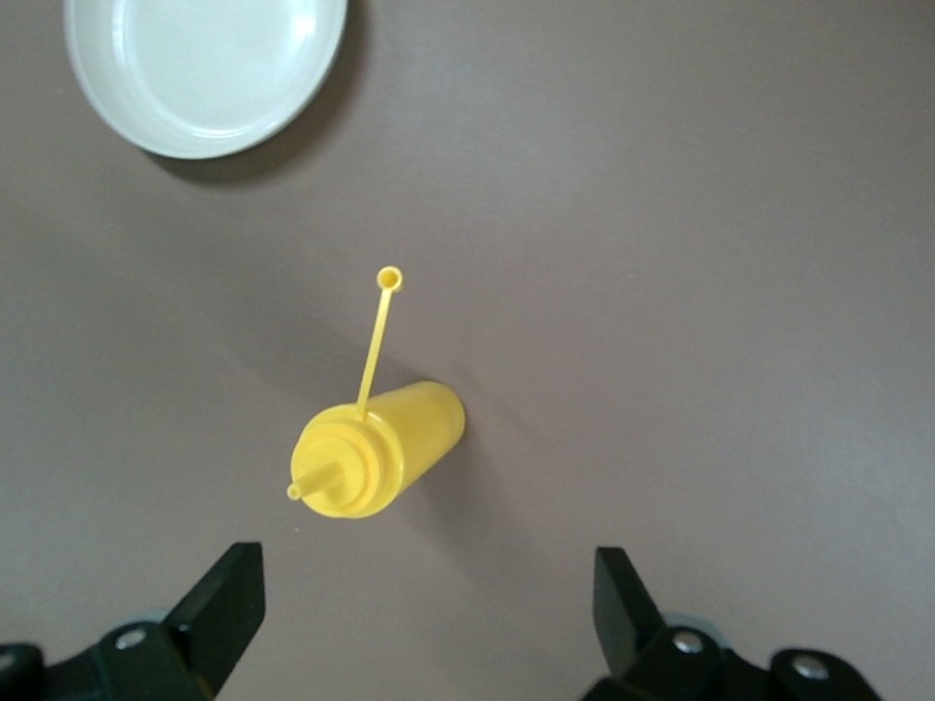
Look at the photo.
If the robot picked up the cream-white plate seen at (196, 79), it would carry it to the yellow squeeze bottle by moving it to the right in the frame.
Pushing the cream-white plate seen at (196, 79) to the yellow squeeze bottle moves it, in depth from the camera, closer
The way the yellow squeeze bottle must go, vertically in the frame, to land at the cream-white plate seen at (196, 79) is up.
